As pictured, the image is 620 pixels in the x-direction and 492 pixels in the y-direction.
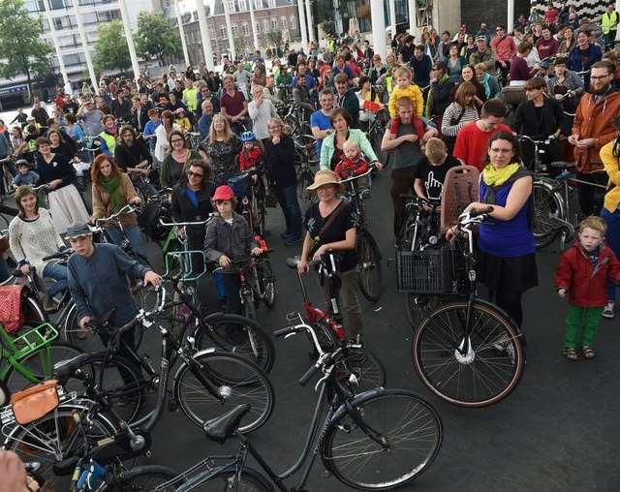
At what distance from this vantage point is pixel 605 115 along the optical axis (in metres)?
5.28

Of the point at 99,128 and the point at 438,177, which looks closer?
the point at 438,177

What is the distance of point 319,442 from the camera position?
10.4ft

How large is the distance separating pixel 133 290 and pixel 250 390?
173cm

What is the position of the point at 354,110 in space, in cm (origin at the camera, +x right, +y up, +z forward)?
(78, 239, 922)

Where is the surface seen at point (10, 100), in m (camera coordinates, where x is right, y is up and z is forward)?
(-37.09, 18.04, 64.56)

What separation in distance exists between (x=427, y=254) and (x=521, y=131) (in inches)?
144

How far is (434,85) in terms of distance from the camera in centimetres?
877

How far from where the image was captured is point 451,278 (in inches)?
158

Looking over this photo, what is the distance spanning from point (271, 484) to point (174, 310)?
1.94m

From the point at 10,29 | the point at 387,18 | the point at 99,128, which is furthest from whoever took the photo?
the point at 10,29

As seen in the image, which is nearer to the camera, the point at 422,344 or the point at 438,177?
the point at 422,344

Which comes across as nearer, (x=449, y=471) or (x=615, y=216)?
(x=449, y=471)

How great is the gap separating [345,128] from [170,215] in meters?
2.46

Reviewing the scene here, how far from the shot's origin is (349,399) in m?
3.12

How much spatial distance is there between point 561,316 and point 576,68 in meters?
7.54

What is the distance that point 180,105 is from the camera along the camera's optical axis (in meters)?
14.5

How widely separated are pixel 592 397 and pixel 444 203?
192 centimetres

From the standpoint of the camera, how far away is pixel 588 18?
70.6 ft

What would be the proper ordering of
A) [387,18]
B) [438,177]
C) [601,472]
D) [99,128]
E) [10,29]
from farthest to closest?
[10,29], [387,18], [99,128], [438,177], [601,472]

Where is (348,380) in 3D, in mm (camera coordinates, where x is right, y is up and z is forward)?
(241, -844, 3283)

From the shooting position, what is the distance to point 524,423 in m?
3.75

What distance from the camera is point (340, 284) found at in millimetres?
4496
